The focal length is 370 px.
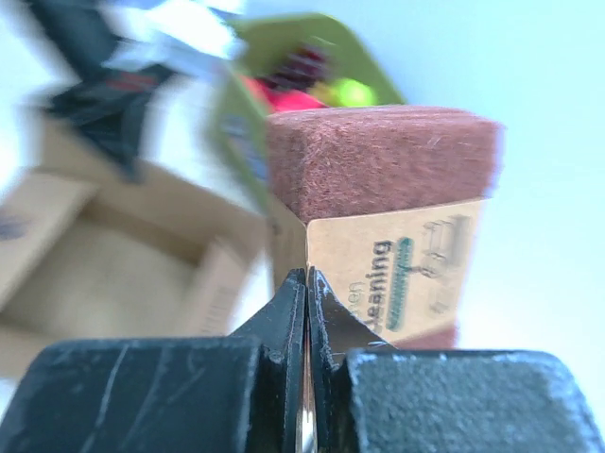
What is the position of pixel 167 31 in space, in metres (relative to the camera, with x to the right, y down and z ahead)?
(-0.094, -0.133, 0.244)

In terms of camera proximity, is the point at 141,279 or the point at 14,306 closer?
the point at 14,306

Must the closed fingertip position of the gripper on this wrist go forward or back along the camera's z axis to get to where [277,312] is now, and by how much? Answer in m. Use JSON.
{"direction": "back", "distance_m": 0.051}

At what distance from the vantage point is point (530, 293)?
545 millimetres

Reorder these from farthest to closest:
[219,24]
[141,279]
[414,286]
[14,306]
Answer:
[141,279], [14,306], [219,24], [414,286]

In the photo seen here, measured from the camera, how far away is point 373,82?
620 millimetres

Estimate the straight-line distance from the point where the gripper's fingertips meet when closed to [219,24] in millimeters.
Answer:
203

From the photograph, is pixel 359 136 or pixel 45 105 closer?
pixel 359 136

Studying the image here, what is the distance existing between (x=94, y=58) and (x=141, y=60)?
0.108 feet

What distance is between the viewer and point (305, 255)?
14.0cm

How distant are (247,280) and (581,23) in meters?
0.50

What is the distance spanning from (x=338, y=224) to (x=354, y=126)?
0.117ft

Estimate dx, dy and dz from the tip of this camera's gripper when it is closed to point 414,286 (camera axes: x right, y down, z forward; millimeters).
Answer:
(47, 6, 12)

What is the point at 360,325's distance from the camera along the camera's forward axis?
0.299 ft

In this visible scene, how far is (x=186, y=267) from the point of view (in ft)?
1.63

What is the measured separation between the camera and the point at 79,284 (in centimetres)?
43.1

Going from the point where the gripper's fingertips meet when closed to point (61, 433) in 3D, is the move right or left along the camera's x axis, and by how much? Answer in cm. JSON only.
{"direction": "left", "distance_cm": 1.9}

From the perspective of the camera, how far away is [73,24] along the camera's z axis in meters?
0.25

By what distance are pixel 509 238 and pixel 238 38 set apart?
487 millimetres

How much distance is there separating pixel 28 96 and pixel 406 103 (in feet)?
1.78

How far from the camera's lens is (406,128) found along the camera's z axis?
13.6 centimetres

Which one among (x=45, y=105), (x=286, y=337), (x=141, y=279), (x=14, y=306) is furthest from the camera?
(x=141, y=279)

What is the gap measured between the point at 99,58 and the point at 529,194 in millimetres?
531

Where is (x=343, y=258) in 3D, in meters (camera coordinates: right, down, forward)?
(0.013, 0.010, 0.144)

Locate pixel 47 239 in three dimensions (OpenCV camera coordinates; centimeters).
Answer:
(-23.3, 0.6, 32.7)

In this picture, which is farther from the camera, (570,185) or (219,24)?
(570,185)

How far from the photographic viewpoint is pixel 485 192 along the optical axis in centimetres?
15.5
